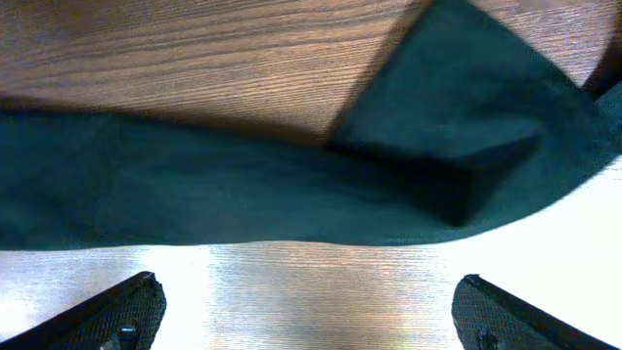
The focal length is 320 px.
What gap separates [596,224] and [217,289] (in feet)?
1.03

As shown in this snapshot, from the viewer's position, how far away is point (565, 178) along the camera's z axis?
210mm

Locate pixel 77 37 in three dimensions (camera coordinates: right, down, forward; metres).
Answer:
(-0.195, -0.115, 0.261)

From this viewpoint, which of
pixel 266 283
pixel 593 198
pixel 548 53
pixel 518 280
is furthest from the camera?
pixel 266 283

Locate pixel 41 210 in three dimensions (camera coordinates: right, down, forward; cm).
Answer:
(-26.9, 3.6, 31.2)

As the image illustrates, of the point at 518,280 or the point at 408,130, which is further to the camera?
the point at 518,280

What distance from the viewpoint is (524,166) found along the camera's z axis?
21.0 cm

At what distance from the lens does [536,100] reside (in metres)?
0.20

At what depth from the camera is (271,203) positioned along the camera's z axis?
0.25m

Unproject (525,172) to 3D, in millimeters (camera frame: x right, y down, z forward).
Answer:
(143, -2, 211)

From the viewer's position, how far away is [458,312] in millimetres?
95

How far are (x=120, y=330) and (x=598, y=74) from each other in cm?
26.8

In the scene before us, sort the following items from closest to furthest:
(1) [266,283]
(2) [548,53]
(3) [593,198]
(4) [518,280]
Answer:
(2) [548,53] → (3) [593,198] → (4) [518,280] → (1) [266,283]

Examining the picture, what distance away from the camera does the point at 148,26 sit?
245 mm

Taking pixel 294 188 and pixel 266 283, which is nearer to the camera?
pixel 294 188

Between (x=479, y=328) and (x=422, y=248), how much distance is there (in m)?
0.18

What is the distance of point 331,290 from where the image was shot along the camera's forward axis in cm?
28.5

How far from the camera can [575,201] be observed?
218 millimetres

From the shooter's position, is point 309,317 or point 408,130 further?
point 309,317

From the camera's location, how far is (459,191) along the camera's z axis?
0.23 meters

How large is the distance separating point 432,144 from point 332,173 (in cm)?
7.3

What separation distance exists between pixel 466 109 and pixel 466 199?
6.3 centimetres

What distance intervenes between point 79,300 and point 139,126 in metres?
0.25
